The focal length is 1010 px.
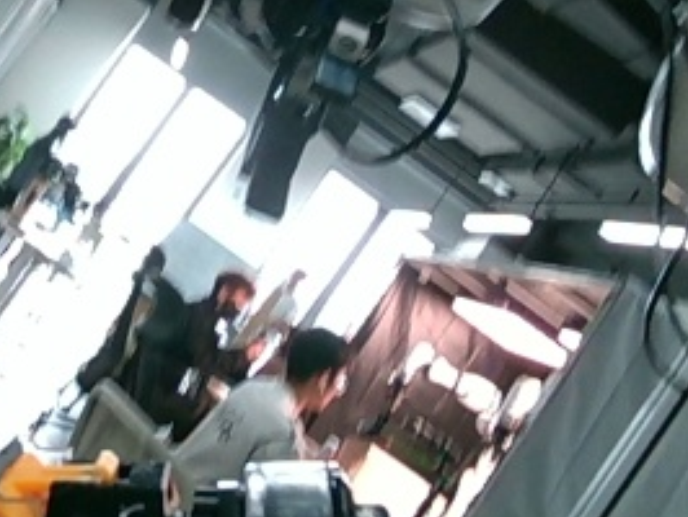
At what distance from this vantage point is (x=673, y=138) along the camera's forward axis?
695mm

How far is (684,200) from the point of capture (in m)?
0.716

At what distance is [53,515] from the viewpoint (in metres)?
0.134

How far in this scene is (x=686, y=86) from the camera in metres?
0.670

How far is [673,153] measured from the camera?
0.701 m
